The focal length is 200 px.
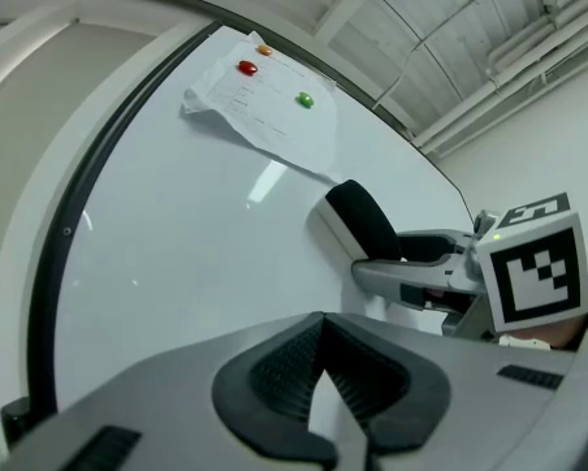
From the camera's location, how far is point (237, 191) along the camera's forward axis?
173 millimetres

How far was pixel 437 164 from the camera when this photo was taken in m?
1.748

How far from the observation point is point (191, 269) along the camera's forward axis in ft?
0.448

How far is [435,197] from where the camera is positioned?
18.77 inches

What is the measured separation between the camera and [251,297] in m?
0.150

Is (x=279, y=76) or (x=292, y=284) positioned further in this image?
(x=279, y=76)

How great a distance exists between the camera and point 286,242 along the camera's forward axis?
18.0 cm

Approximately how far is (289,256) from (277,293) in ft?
0.112

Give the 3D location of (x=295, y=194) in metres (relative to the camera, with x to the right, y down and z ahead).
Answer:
(0.002, -0.043, 0.204)

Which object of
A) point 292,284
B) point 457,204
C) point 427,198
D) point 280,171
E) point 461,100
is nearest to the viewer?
point 292,284

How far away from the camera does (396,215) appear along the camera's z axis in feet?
0.968

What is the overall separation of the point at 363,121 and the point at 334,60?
1185 millimetres

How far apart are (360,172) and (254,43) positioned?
328 millimetres

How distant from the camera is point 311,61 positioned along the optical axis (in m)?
1.212

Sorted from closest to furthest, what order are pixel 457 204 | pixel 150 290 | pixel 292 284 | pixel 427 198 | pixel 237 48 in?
1. pixel 150 290
2. pixel 292 284
3. pixel 237 48
4. pixel 427 198
5. pixel 457 204

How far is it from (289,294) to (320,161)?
6.68 inches

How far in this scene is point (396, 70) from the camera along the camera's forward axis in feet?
3.976

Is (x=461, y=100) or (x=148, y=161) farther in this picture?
(x=461, y=100)

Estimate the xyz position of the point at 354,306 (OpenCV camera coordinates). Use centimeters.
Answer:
(6.0, 7.4, 19.0)

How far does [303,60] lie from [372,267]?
164.3 centimetres

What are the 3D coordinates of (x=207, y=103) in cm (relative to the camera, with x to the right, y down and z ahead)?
(-9.3, -13.3, 17.2)

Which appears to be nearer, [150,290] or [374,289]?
[150,290]

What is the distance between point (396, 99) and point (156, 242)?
7.042ft
